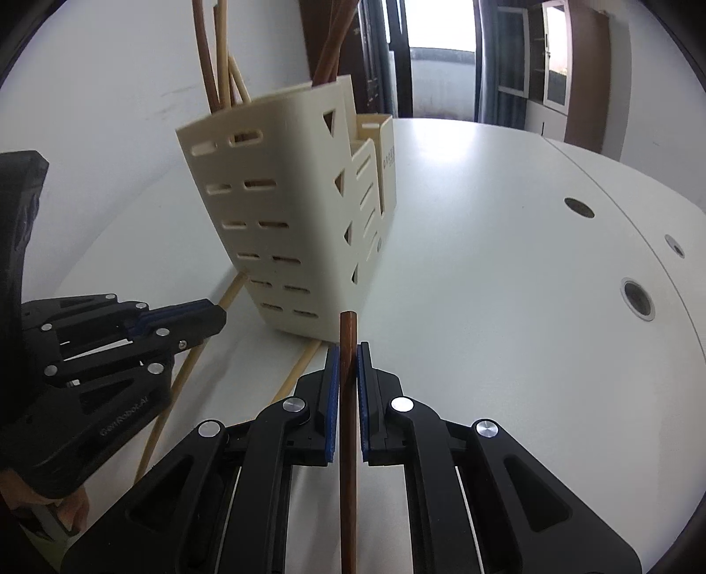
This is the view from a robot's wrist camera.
Between point (x=542, y=103) and point (x=396, y=84), the one more in the foreground is point (x=542, y=103).
Point (x=319, y=81) and point (x=396, y=84) are 2.98 m apart.
The distance between the camera and point (x=319, y=81) comes out to 0.10 m.
Point (x=552, y=115) lies at roughly 1.32 m from the camera.
